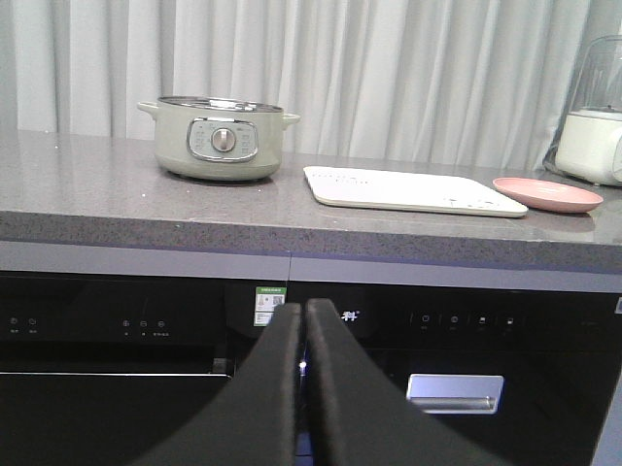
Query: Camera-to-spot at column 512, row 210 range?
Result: 32.7 in.
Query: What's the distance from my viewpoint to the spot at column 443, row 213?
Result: It's 32.3 in away.
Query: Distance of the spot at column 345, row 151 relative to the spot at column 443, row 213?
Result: 21.0 in or so.
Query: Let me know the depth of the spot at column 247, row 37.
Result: That's 46.7 in.
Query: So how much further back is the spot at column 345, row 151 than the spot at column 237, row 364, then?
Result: My estimate is 22.5 in.
